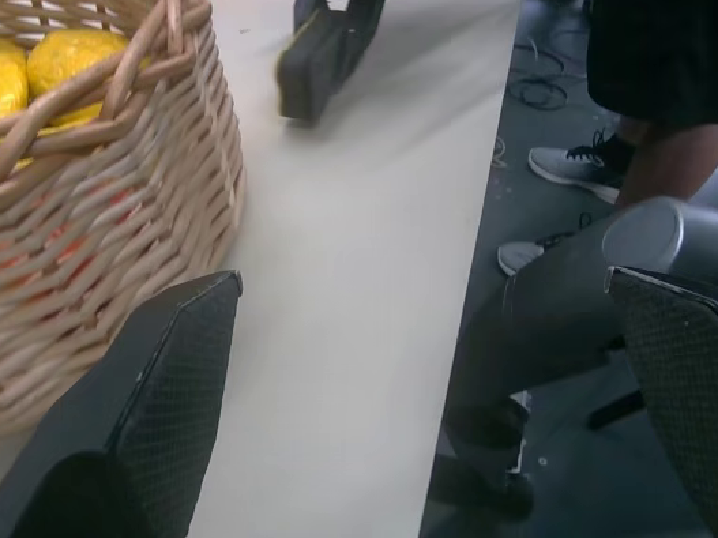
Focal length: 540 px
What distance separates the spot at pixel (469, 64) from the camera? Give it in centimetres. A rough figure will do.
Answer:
I'd estimate 32 centimetres.
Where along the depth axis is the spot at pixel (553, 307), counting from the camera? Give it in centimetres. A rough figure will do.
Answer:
Its depth is about 39 centimetres.
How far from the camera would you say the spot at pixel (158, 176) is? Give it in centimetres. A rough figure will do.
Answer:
That's 15 centimetres.
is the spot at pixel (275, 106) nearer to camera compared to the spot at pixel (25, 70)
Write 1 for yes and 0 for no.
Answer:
0
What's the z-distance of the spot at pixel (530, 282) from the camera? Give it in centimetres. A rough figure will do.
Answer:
About 41 centimetres.
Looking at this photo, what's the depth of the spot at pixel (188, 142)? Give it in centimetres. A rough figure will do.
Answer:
That's 16 centimetres.
